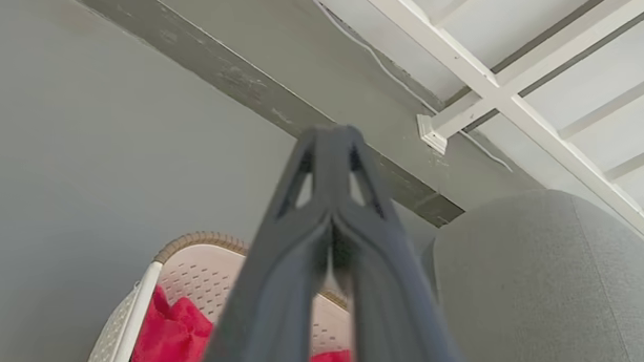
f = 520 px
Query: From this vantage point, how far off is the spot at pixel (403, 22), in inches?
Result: 33.4 in
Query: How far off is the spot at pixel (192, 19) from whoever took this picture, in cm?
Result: 72.0 cm
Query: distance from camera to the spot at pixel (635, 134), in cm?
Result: 115.2 cm
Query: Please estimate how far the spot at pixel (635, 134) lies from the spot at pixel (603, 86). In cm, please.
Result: 12.7 cm
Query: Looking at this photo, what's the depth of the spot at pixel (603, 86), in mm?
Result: 1152 mm
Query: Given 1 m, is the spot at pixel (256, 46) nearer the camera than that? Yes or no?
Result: yes
